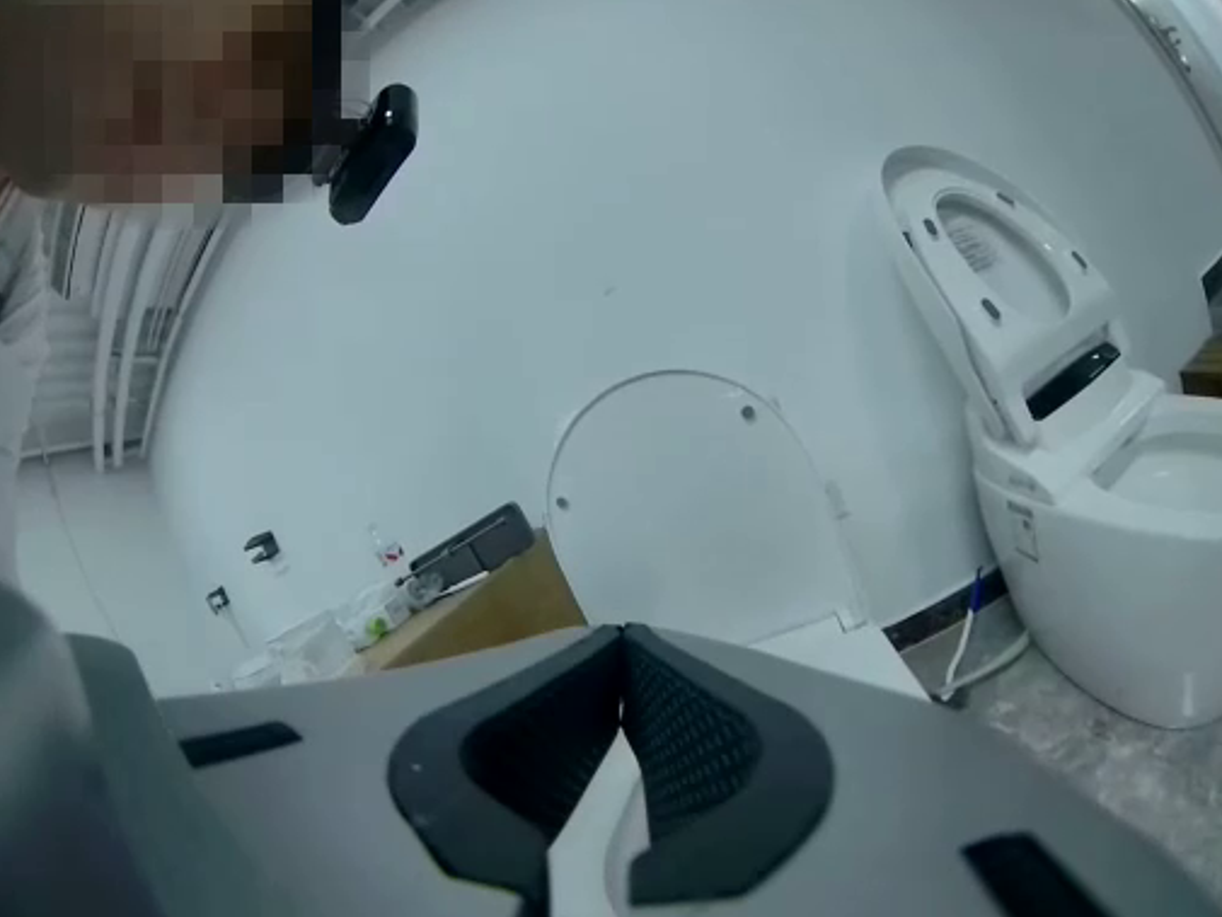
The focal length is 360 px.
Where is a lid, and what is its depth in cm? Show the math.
Pixel: (688, 509)
Endpoints: (549, 537), (820, 485)
Size in pixels = sqrt((820 - 549)^2 + (537 - 485)^2) = 276 px
Physical size: about 36.9 cm
Depth = focal length * physical size / size in pixels = 360 * 36.9 / 276 = 48.1 cm
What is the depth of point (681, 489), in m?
0.463
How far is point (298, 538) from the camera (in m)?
1.075
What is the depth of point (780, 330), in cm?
69.7
